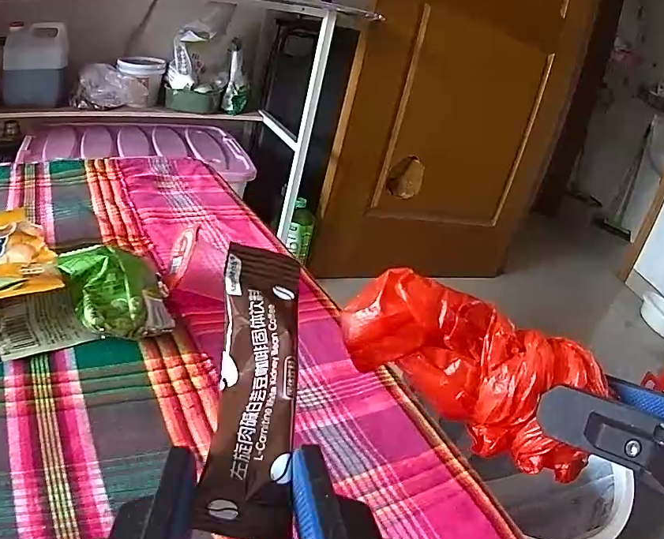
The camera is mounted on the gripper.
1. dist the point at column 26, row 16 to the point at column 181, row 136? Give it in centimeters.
~53.7 cm.
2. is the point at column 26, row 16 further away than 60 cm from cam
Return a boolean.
True
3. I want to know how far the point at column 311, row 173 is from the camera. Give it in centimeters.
~125.7 cm.
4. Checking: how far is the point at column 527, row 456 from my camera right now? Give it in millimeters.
~159 mm.
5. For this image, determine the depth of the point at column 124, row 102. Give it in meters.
~1.047 m.
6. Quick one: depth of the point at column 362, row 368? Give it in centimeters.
~16.2 cm.
